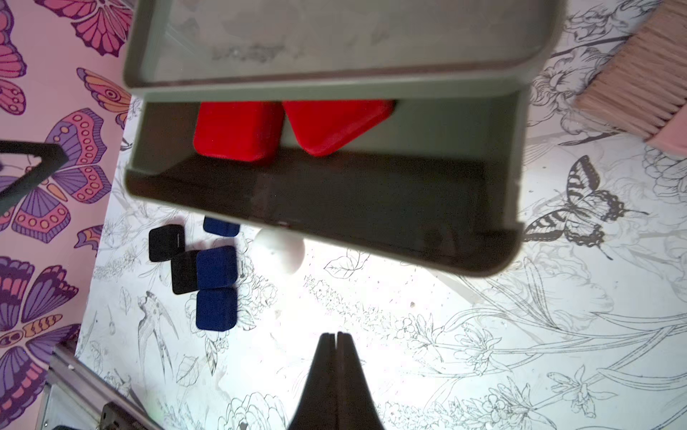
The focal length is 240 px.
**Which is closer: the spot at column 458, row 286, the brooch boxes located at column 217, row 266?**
spot at column 458, row 286

